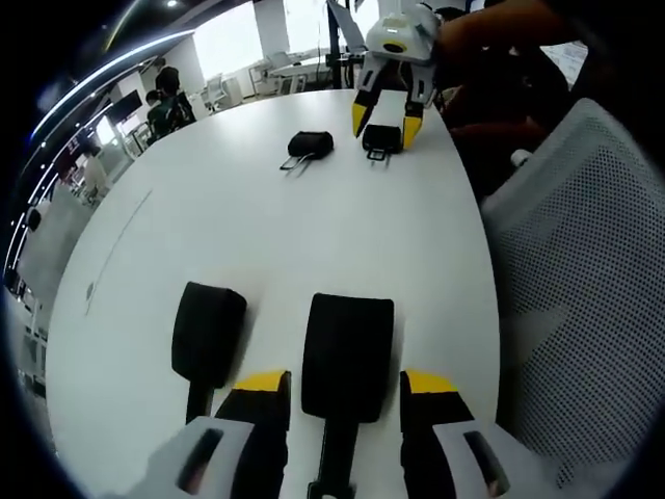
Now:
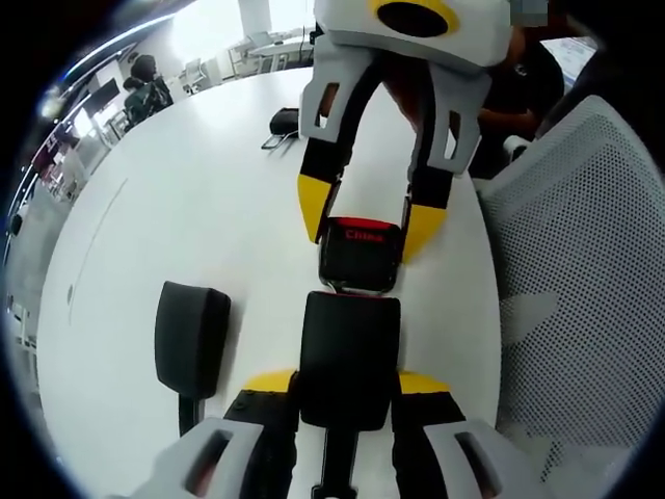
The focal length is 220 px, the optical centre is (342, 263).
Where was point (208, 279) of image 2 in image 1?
[227, 280]
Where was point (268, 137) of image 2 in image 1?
[286, 159]
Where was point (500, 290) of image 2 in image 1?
[501, 300]
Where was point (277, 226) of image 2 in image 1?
[292, 238]
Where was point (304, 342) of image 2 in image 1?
[309, 336]
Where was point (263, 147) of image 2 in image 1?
[281, 167]
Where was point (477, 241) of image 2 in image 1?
[479, 252]
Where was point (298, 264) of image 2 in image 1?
[310, 272]
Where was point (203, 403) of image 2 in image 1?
[212, 393]
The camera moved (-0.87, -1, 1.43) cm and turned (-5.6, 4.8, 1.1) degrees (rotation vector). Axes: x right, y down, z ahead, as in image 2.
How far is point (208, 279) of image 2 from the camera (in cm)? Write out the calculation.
In image 1: (227, 280)
Lens distortion: too large to triangulate
Depth: about 15.1 cm
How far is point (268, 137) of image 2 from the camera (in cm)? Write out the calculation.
In image 1: (286, 159)
Lens distortion: too large to triangulate
Depth: about 22.6 cm
